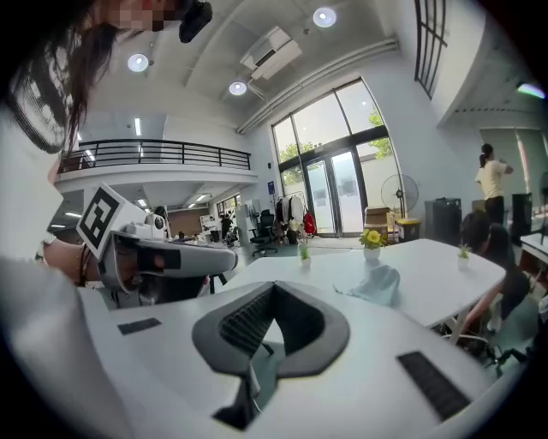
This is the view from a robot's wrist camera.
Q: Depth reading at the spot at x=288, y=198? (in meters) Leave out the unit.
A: 4.0
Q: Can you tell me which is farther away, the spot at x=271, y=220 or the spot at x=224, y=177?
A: spot at x=224, y=177
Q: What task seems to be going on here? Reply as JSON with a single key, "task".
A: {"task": "using a gripper at a white table, possibly to handle the light blue cloth"}
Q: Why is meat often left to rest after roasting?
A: Resting helps the meat keep more of its juices when it is cut.
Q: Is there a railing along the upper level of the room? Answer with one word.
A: Yes
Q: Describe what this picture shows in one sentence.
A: A wide-angle view past a black gripper shows white tables with small potted plants and a light blue cloth in a bright, high-ceilinged room with a few people in it.
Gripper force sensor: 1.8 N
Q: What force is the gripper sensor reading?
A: 1.8 N
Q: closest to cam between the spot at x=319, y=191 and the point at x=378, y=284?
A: point at x=378, y=284
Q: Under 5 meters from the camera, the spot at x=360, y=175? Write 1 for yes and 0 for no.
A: 1
